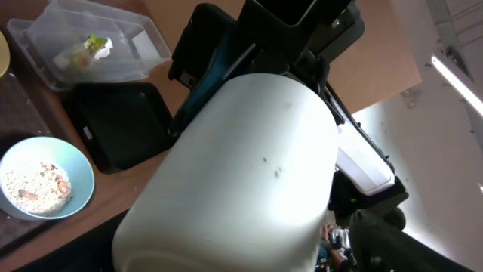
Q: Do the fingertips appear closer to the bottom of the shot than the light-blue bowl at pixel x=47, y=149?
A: Yes.
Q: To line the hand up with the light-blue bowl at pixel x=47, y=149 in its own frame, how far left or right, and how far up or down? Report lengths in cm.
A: The alignment correction needed for the light-blue bowl at pixel x=47, y=149 in the tool frame is 29.6 cm to the left and 10.8 cm down.
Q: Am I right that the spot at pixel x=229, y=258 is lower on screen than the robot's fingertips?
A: Yes.
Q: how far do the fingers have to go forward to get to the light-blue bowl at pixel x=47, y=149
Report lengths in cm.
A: Roughly 24.9 cm ahead of the tips.
